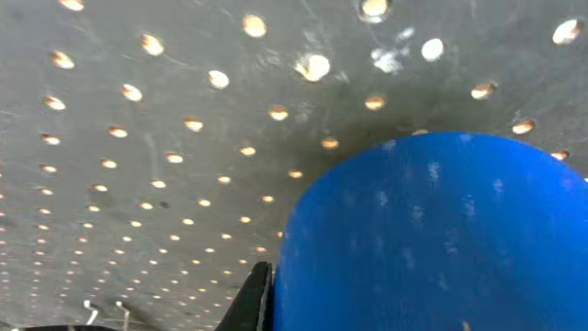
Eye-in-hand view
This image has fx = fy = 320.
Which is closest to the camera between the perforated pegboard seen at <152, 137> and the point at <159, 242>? the perforated pegboard seen at <152, 137>
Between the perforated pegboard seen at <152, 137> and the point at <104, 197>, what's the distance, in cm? 4.8 centimetres
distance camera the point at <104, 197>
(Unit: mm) 126 millimetres
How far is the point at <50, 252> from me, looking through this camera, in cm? 17.3 centimetres
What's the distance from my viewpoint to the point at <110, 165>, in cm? 11.1 centimetres
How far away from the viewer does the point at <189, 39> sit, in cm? 7.3 centimetres
